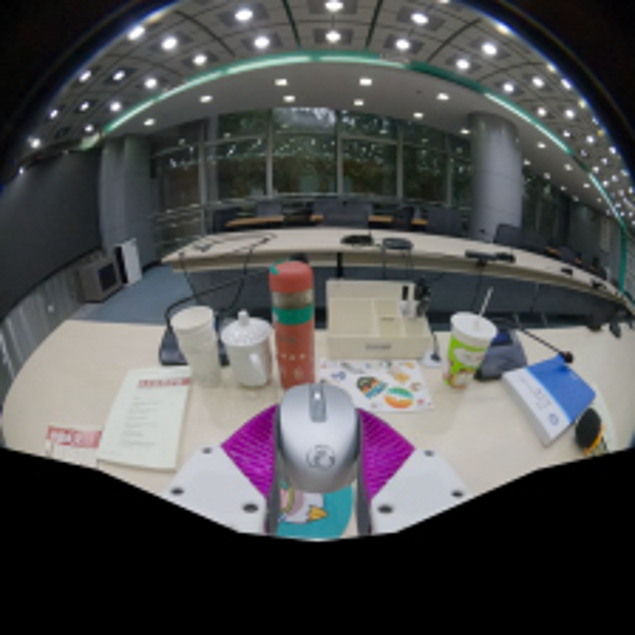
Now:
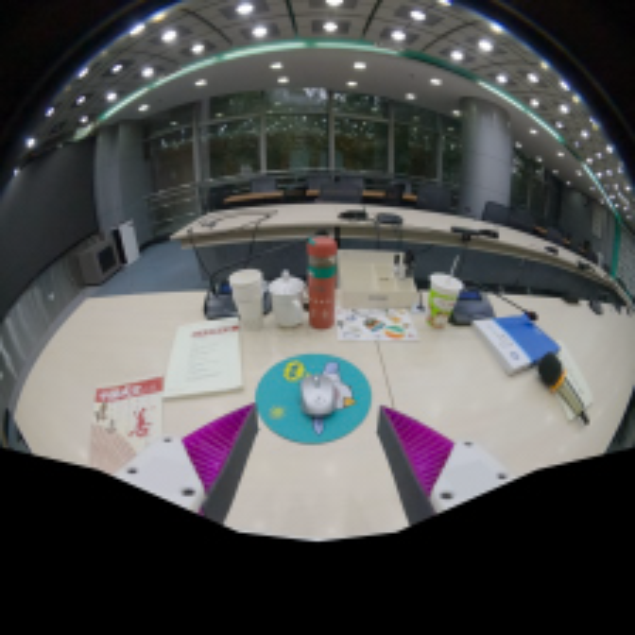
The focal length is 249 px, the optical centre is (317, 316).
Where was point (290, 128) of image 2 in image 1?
[299, 152]
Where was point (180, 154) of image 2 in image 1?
[188, 174]
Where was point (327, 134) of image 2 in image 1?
[335, 157]
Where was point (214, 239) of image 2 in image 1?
[204, 264]
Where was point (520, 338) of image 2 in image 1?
[557, 392]
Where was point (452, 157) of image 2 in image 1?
[461, 180]
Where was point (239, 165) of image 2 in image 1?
[250, 189]
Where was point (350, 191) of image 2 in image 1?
[357, 215]
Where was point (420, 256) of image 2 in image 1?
[432, 286]
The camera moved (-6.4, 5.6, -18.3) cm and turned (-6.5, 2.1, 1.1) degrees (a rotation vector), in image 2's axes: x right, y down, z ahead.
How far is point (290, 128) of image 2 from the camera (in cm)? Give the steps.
Match in image 1: (299, 152)
Lens distortion: too large to triangulate
Depth by eye: about 386.0 cm
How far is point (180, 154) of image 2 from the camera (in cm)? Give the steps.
Match in image 1: (188, 174)
Lens distortion: too large to triangulate
Depth by eye: about 363.4 cm
